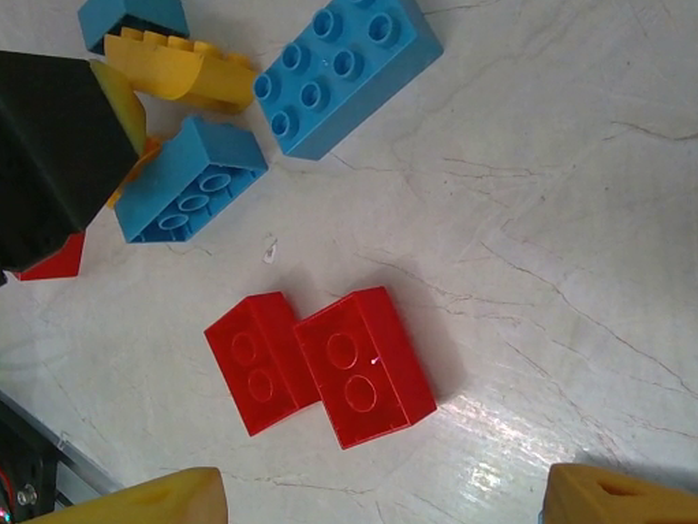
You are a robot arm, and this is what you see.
Which side border of the image, right or left, has less space between it and the yellow-orange lego near (x=176, y=69)? Return JSON.
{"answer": "left"}
If something is placed just right of the yellow-orange lego near (x=176, y=69) in the picture, is it on the side of the yellow-orange lego near (x=176, y=69) that faces the blue brick near (x=364, y=45)? Return JSON.
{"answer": "yes"}
If this photo were turned upside down, which would then appear lower in it: the red lego near (x=364, y=365) or the yellow-orange lego near (x=176, y=69)? Return JSON.
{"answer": "the yellow-orange lego"}
Which of the red lego near (x=364, y=365) or the yellow-orange lego near (x=176, y=69) would a wiper moving upward from the image's bottom border reach sooner? Return JSON.
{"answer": "the red lego"}
